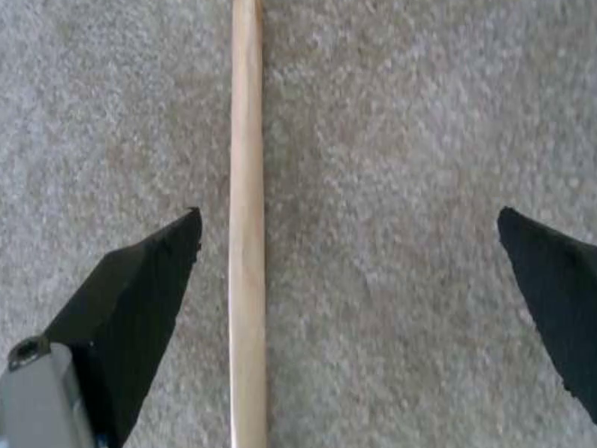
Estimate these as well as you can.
Tell me if the spot at pixel (562, 147) is farther away than the wooden stick @ (248, 254). Return a boolean.
false
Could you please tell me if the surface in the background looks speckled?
Yes, it does.
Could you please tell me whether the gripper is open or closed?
It is open.
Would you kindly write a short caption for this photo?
Pale rod on a speckled surface
